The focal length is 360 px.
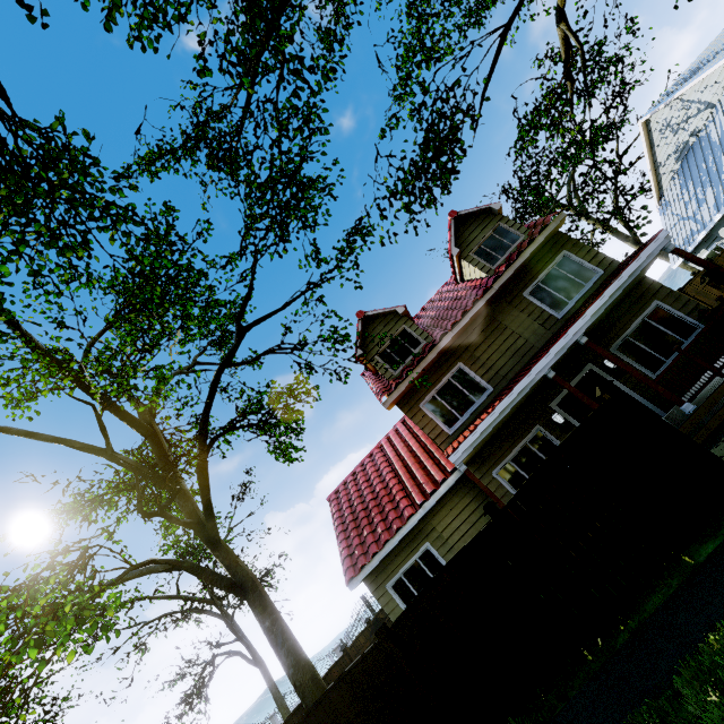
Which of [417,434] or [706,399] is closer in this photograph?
[706,399]

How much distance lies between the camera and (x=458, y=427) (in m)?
11.4

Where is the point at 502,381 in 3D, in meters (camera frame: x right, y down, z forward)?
(4.43, 0.62, 11.38)

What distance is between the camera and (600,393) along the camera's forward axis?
19.8ft

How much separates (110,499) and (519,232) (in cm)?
1883

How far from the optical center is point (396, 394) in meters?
11.9

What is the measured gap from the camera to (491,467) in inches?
425

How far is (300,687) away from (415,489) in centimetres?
592

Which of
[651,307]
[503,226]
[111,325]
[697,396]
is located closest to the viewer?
[697,396]

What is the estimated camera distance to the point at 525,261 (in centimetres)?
1195

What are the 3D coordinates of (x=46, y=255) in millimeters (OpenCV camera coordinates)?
(-7323, -2485, 8414)

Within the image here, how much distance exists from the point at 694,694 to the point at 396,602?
9.45 meters

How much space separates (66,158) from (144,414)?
27.0ft

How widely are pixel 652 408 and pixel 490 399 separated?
13.7ft

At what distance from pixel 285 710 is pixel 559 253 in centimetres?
2789

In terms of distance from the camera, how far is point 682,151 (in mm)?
20281

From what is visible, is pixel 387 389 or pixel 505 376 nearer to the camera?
pixel 505 376

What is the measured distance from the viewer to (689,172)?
20.0 meters

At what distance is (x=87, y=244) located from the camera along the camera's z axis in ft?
25.0

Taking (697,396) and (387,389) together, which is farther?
(387,389)

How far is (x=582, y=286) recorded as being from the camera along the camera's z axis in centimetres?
1145

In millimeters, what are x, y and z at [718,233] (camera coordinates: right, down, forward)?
(18918, -6806, 19188)

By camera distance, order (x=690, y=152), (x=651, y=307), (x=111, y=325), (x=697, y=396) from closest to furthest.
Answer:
1. (x=697, y=396)
2. (x=651, y=307)
3. (x=111, y=325)
4. (x=690, y=152)
